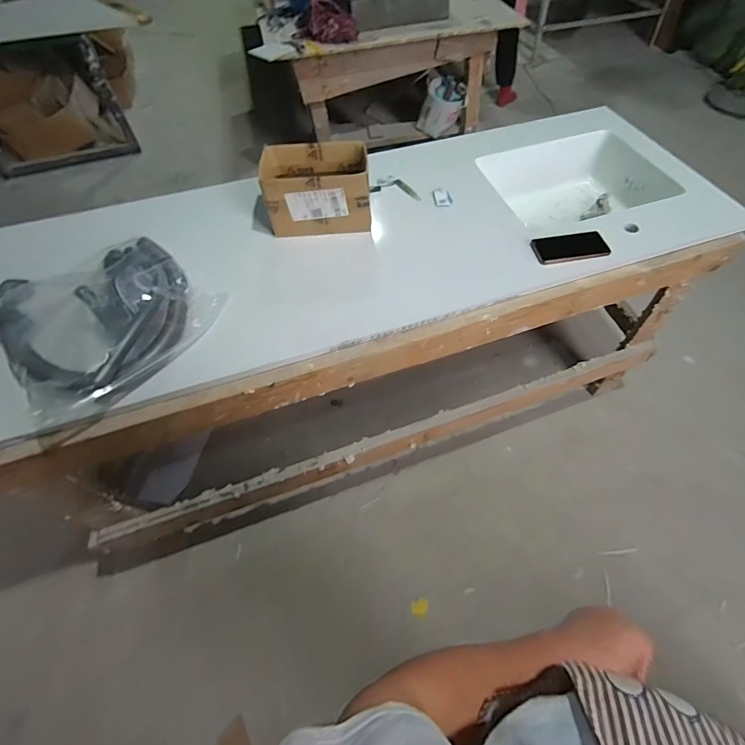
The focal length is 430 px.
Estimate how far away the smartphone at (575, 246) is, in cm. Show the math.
Edge pixels: (533, 253), (607, 243)
Real size parallel to the image plane ≈ 17.2 cm
Size in the image = √((607 − 533)² + (253 − 243)²) = 75 px
Distance = focal length × real size / size in the image = 430 × 17.2 / 75 = 98.6 cm
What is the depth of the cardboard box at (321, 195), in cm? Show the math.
Edge pixels: (259, 190), (370, 190)
Real size parallel to the image plane ≈ 26.4 cm
Size in the image = 370 − 259 = 111 px
Distance = focal length × real size / size in the image = 430 × 26.4 / 111 = 102.3 cm
